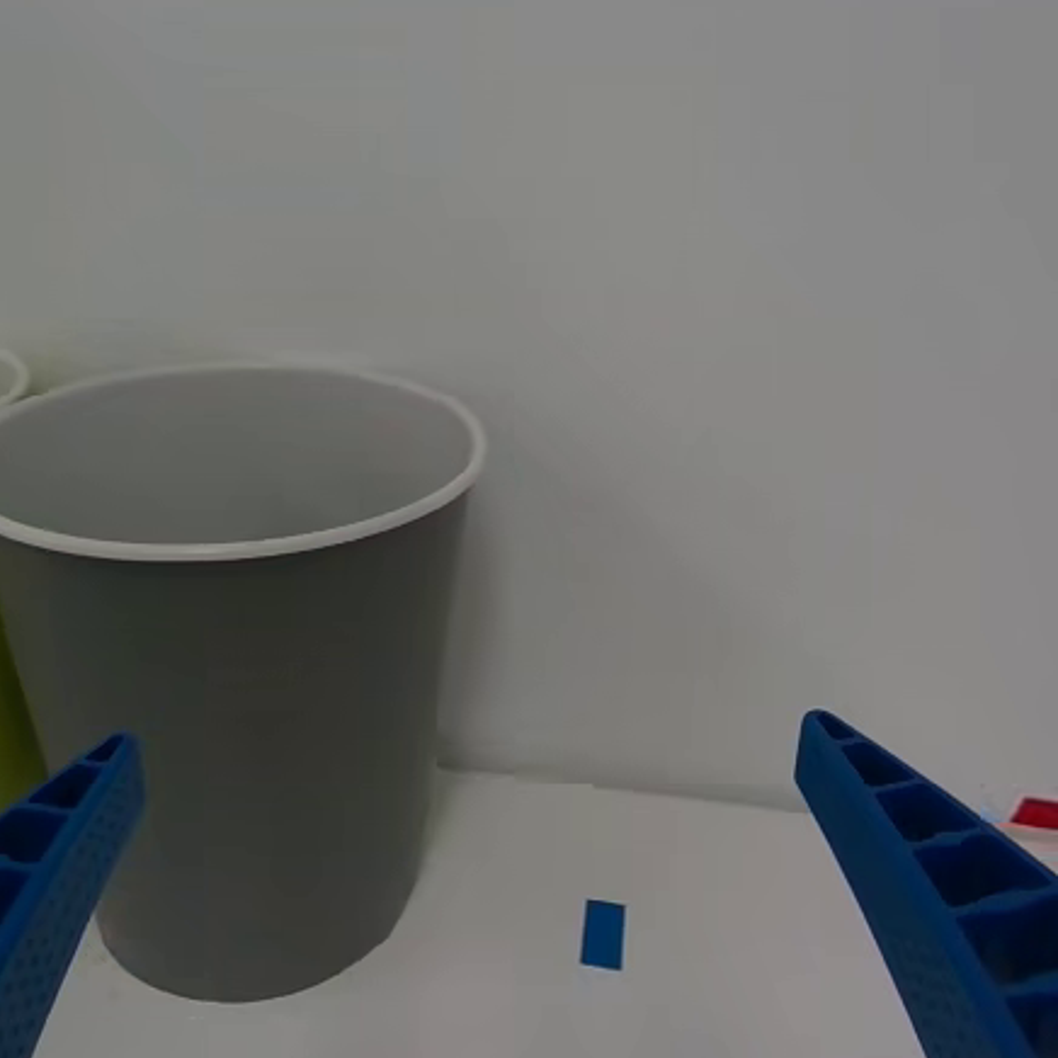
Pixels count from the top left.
What is the true length of the gray bin at (270, 600), not its size in pixels? No need to be exact. Tell me briefly.
It comes to about 11 in.
Is the gray bin at (270, 600)'s width bigger than 10 in?
no
Compute the depth of the gray bin at (270, 600) in camera coordinates. No need to be exact. Tell me briefly.
It's roughly 12 in from the lens.
